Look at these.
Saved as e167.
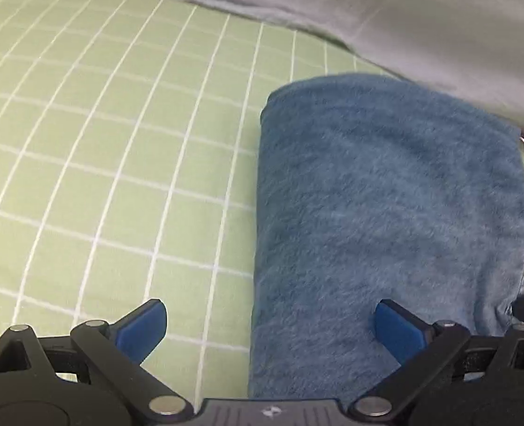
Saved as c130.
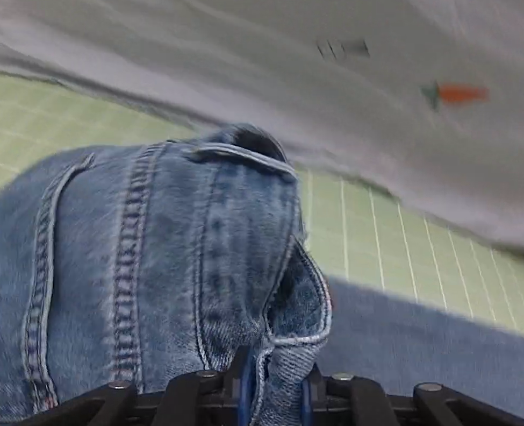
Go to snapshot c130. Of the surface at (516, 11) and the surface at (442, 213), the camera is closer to the surface at (516, 11).
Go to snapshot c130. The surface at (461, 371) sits 300 millimeters from the camera.
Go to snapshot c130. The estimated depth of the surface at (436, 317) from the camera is 337 millimeters.
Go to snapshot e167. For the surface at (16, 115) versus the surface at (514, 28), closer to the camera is the surface at (16, 115).
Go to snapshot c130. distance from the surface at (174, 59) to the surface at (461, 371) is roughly 425 millimeters
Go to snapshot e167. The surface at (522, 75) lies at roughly 341 millimeters from the camera.
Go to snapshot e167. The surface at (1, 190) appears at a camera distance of 164 millimeters.
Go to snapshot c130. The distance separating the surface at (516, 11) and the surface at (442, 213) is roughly 267 millimeters.
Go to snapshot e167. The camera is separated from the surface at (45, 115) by 194 millimeters.
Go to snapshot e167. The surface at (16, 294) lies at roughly 146 millimeters from the camera.
